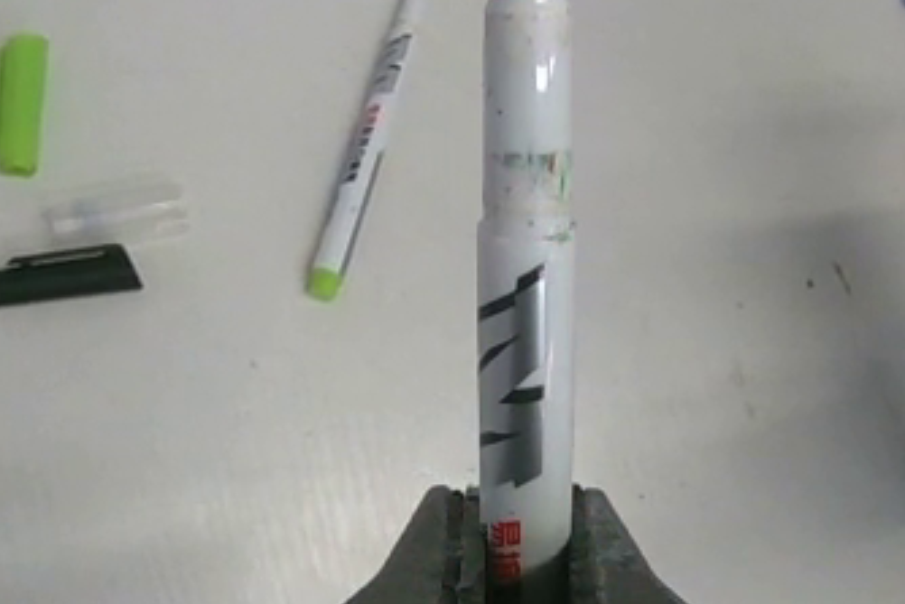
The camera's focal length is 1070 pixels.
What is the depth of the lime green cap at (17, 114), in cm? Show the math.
Actual span ≈ 4.3 cm
Endpoints: (14, 175), (23, 34)
Span in the image = √((23 - 14)² + (175 - 34)²) = 141 px
Distance = focal length × actual span / span in the image = 1070 × 4.3 / 141 = 32.6 cm
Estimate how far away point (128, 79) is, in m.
0.335
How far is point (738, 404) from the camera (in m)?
0.401
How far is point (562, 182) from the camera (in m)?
0.102
